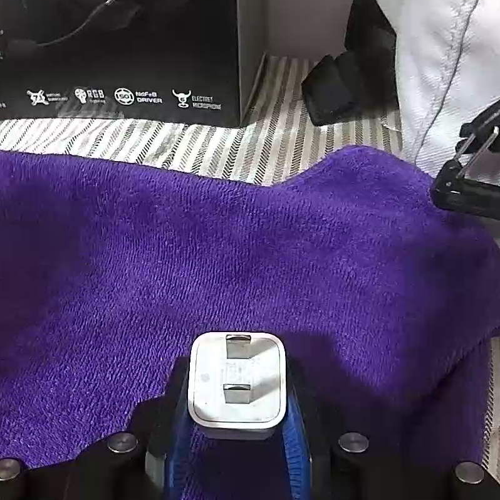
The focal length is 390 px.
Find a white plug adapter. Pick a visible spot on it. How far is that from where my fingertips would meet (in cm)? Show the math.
Where the fingertips would meet: at (241, 377), depth ≈ 12.9 cm
White plug adapter: at (238, 369), depth ≈ 10.1 cm
Ahead = object depth − fingertip depth = 10.1 − 12.9 = -2.8 cm
Right of the fingertips ≈ -0.1 cm
Down from the fingertips ≈ -1.0 cm
Distance = √(ahead² + right² + down²) = √((-2.8)² + (-0.1)² + (-1.0)²) = 3.0 cm
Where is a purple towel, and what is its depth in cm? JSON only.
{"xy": [54, 293], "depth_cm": 14.4}
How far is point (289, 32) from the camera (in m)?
0.23
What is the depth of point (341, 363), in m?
0.13
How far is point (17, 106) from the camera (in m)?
0.21
